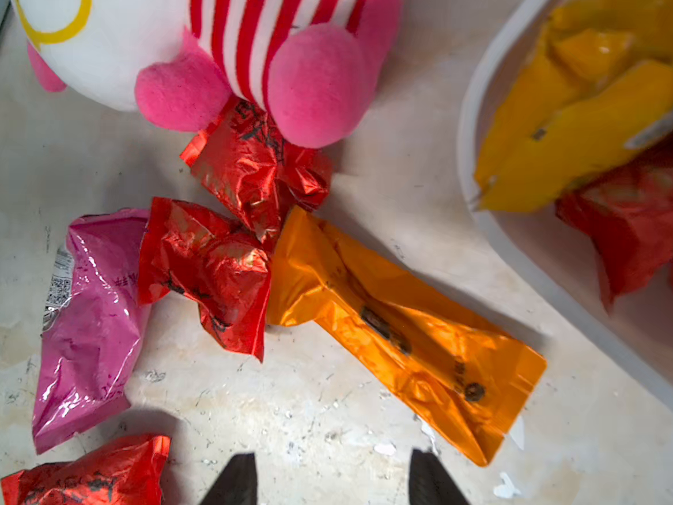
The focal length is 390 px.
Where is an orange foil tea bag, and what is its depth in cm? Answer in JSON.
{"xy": [447, 362], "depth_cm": 17.5}
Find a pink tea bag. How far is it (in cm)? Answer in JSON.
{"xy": [94, 321], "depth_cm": 20.5}
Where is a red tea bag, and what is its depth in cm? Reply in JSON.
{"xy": [201, 259], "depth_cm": 19.4}
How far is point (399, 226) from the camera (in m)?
0.198
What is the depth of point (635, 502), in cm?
17.3
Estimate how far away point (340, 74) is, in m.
0.132
